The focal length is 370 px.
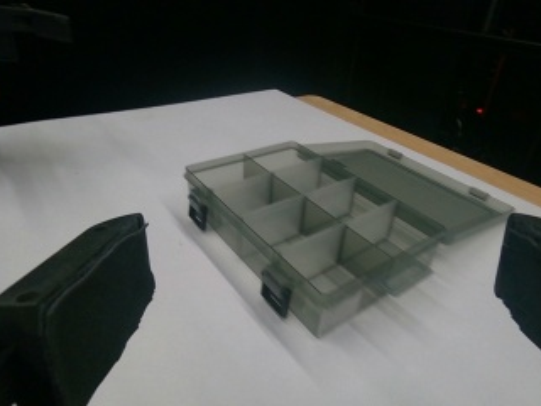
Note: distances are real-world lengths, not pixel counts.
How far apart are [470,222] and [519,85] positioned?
175.2 centimetres

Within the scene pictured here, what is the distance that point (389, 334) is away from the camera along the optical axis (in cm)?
24.3

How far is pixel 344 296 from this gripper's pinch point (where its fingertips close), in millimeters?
123

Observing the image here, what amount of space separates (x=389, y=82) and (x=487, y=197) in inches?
52.00

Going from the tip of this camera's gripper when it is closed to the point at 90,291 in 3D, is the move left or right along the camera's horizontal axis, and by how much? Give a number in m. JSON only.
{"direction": "left", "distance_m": 0.046}

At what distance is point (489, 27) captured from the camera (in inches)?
65.96

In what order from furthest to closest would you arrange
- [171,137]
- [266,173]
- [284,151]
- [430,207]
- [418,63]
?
[418,63] → [171,137] → [284,151] → [430,207] → [266,173]

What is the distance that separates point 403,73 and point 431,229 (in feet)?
4.664

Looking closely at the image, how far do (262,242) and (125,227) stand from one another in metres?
0.178

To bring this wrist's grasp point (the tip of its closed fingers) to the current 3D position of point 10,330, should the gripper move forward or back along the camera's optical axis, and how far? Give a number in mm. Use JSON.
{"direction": "back", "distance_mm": 56}

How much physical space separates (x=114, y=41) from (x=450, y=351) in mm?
1225

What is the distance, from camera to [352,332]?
243mm

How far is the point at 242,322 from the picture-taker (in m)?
0.248

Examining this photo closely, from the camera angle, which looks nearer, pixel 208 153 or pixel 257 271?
pixel 257 271

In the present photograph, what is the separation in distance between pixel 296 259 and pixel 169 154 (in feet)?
0.874

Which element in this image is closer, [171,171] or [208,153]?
[171,171]

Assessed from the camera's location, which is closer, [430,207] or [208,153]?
[430,207]

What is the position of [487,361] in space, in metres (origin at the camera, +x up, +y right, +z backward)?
(-0.101, 0.139, -0.226)

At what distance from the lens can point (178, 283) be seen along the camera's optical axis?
277 mm

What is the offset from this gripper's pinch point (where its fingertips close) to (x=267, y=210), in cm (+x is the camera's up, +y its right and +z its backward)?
(0.0, -1.6, -18.2)

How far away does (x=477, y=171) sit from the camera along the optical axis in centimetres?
49.5

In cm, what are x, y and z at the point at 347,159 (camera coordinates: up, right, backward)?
(5.3, 9.4, -44.6)

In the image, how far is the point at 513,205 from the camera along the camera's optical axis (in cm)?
39.4

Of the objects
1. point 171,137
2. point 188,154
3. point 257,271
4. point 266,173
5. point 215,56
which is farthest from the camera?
point 215,56

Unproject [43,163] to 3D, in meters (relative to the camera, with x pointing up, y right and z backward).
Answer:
(0.045, -0.259, -0.429)

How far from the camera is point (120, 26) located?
1.123 m

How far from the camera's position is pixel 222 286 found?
274 millimetres
